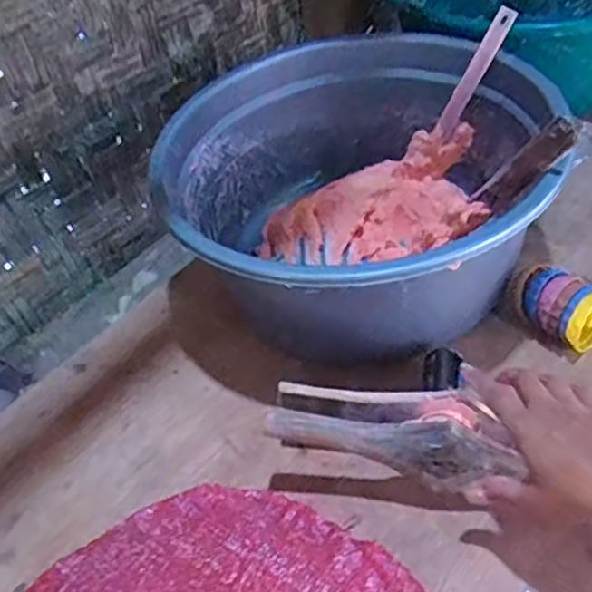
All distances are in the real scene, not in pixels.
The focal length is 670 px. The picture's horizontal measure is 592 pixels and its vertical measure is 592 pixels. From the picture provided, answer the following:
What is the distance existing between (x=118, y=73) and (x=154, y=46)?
0.063 m

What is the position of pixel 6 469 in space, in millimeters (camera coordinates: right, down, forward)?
(-285, 171, 669)

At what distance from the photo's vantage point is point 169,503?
591mm

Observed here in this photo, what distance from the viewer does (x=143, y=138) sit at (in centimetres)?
92.3

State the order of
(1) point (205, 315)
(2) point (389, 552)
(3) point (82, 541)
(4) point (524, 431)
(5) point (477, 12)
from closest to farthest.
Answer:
(4) point (524, 431) < (2) point (389, 552) < (3) point (82, 541) < (1) point (205, 315) < (5) point (477, 12)

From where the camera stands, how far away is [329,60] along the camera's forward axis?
2.630 ft

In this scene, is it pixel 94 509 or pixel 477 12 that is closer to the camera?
pixel 94 509

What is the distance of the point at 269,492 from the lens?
582mm

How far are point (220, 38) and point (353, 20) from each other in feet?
0.658

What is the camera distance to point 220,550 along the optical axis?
55.9cm

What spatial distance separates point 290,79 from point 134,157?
9.80 inches

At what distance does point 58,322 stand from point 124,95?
310 millimetres

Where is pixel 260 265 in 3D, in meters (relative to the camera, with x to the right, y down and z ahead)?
(-0.030, -0.026, 0.571)

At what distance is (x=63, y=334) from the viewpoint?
2.918 feet

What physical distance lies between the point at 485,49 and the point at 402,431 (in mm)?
419

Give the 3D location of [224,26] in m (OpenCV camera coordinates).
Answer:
(-0.097, -0.368, 0.947)

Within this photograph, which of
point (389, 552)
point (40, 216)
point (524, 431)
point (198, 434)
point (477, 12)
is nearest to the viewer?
point (524, 431)

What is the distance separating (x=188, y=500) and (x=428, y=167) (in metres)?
0.456

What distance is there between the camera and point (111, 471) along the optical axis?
649 mm

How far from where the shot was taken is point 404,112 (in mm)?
843

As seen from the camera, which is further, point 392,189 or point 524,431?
point 392,189

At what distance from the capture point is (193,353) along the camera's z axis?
74.0 cm

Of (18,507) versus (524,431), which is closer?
(524,431)
